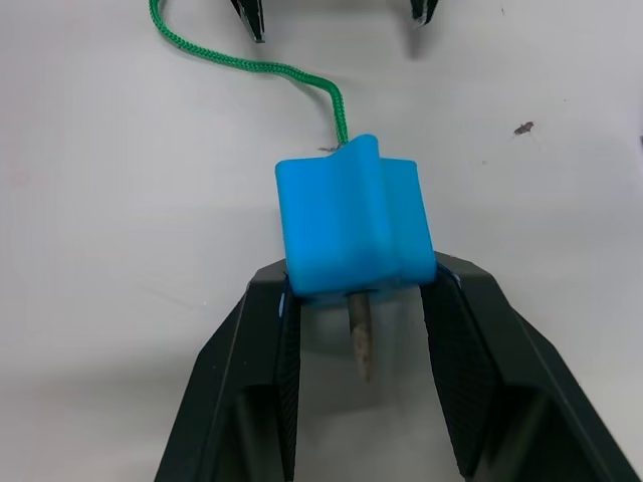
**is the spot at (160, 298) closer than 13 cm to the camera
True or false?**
True

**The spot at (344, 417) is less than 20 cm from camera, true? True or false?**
True

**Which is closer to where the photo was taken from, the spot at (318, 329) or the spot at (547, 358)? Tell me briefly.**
Closer: the spot at (547, 358)

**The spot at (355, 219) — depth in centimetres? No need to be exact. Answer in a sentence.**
It's 8 cm away.

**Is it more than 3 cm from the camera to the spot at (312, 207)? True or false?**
True

